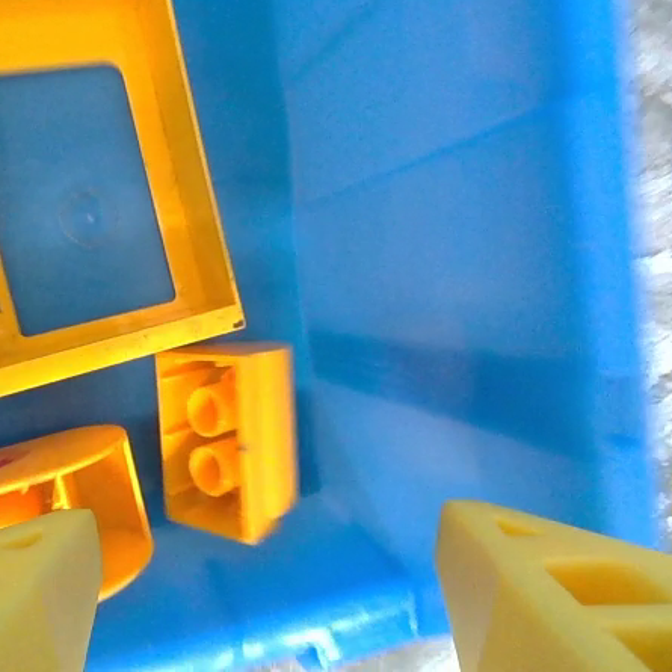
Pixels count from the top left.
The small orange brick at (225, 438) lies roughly 65 millimetres from the fingertips.
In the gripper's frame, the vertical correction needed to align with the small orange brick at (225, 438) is 26 millimetres down.
